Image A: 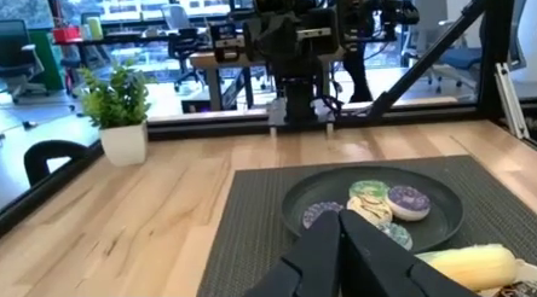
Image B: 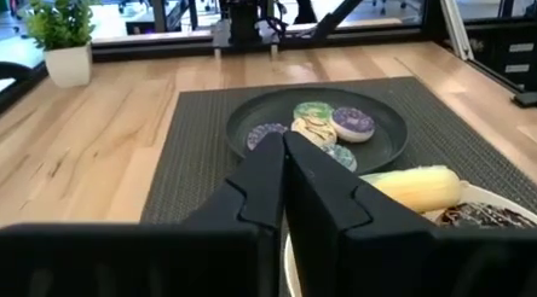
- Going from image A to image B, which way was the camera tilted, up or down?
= down
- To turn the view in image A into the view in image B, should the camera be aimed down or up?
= down
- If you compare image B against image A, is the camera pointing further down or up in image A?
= up
